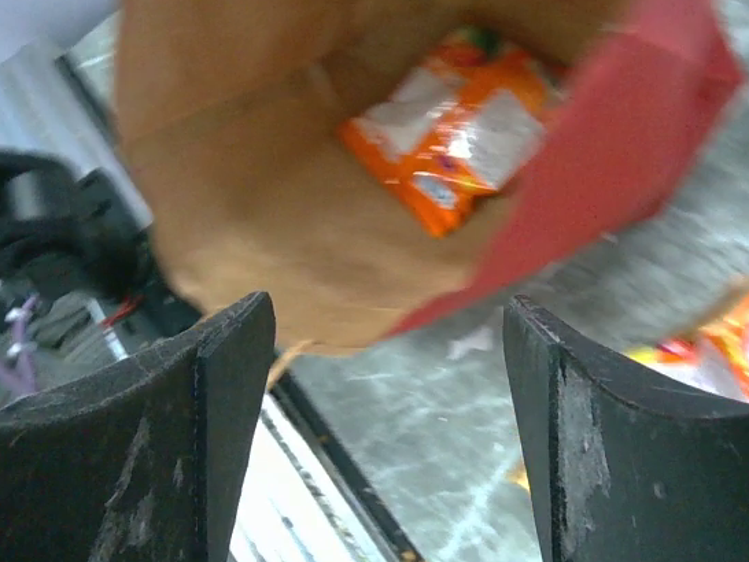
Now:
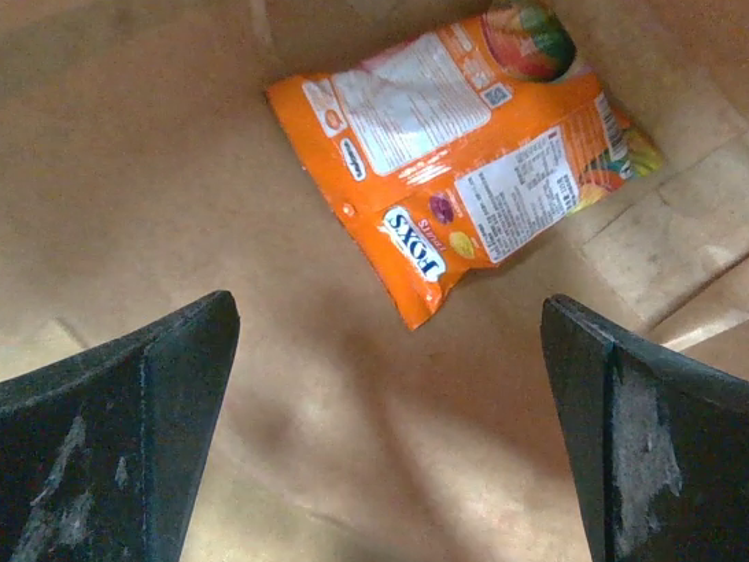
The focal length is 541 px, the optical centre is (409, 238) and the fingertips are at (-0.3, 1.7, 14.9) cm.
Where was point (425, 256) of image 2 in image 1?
[443, 195]
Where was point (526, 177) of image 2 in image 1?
[496, 127]
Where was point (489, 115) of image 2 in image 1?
[459, 97]
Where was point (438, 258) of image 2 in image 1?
[452, 194]
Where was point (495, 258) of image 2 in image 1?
[493, 185]
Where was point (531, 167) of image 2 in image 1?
[497, 120]
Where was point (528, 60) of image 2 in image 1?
[472, 57]
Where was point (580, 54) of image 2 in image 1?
[509, 40]
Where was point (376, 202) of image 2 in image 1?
[405, 171]
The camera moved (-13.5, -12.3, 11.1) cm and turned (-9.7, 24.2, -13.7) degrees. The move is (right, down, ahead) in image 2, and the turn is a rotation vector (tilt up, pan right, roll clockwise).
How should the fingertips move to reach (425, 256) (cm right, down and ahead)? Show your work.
Same point in image 1: (443, 195)
Lens distortion: small
Without the rotation = (443, 195) rotated by (9.7, -24.2, 13.7) degrees = (227, 75)
Shift in x = 227 - 425 = -198 px
Pixels from centre = 227 - 409 = -182 px
Depth = (focal length * move right - pixels from centre * move ahead) / shift = (541 * (-13.5) - (-182) * 11.1) / (-198) = (-7303.5 - (-2020.2)) / (-198) = -5283.3 / (-198) = 26.7 cm
Right of the camera = (x - centre x) * depth / focal length = (425 - 409) * 26.7 / 541 = 0.8 cm
Down from the camera = (y - centre y) * depth / focal length = (256 - 238) * 26.7 / 541 = 0.9 cm
From the fingertips = (right, down, depth) - fingertips = (0.8, 0.9, 26.7) - (-0.3, 1.7, 14.9) = (1.1, -0.8, 11.8) cm
Would the fingertips close on that exact spot? no
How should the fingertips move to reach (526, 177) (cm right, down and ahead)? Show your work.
Same point in image 1: (496, 127)
Lens distortion: small
Without the rotation = (496, 127) rotated by (9.7, -24.2, 13.7) degrees = (301, 22)
Shift in x = 301 - 526 = -225 px
Pixels from centre = 301 - 409 = -108 px
Depth = (focal length * move right - pixels from centre * move ahead) / shift = (541 * (-13.5) - (-108) * 11.1) / (-225) = (-7303.5 - (-1198.8)) / (-225) = -6104.7 / (-225) = 27.1 cm
Right of the camera = (x - centre x) * depth / focal length = (526 - 409) * 27.1 / 541 = 5.9 cm
Down from the camera = (y - centre y) * depth / focal length = (177 - 238) * 27.1 / 541 = -3.1 cm
From the fingertips = (right, down, depth) - fingertips = (5.9, -3.1, 27.1) - (-0.3, 1.7, 14.9) = (6.2, -4.8, 12.2) cm
Would the fingertips close on that exact spot? no
